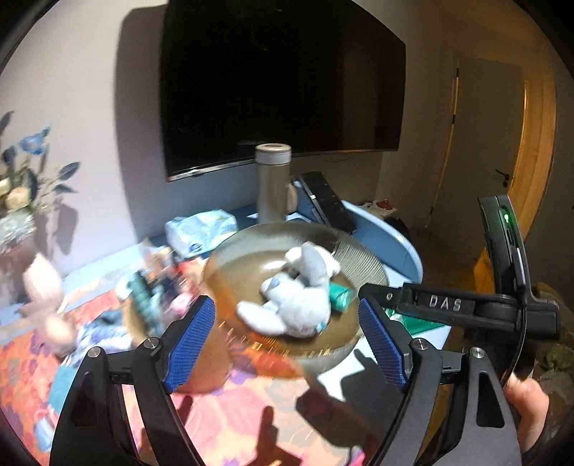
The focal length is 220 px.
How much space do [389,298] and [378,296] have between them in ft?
0.04

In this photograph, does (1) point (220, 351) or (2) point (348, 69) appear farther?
(2) point (348, 69)

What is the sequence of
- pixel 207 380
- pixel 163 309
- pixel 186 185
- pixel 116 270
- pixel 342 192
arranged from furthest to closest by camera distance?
1. pixel 342 192
2. pixel 186 185
3. pixel 116 270
4. pixel 207 380
5. pixel 163 309

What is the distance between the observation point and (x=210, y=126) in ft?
1.15

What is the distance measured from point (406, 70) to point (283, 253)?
1249 millimetres

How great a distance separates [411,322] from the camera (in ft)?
0.98

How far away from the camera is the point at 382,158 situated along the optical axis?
3.378 ft

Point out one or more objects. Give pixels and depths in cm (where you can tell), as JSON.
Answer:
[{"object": "large amber glass bowl", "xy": [366, 258]}, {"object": "teal soft packet", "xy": [339, 296], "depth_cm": 31.8}, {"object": "steel flask", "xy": [273, 183], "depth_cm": 43.4}, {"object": "pale blue plush toy", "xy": [294, 294], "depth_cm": 29.2}, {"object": "tissue pack", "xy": [201, 231], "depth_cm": 41.3}, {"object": "pink plush", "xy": [47, 301]}]

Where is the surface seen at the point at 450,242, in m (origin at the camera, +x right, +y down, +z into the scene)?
(1.747, 0.031, 1.858)

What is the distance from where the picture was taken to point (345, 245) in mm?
392

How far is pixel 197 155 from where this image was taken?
0.36 m

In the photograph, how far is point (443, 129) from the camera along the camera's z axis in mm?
1444

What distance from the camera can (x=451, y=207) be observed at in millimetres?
1776

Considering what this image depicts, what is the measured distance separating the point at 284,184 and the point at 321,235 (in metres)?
0.13

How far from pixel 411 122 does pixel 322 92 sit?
0.98 metres

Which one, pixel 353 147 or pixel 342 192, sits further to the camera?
pixel 342 192

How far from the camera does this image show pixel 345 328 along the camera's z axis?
0.30 meters

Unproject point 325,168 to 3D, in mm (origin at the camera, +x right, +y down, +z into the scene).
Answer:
(148, -257, 766)
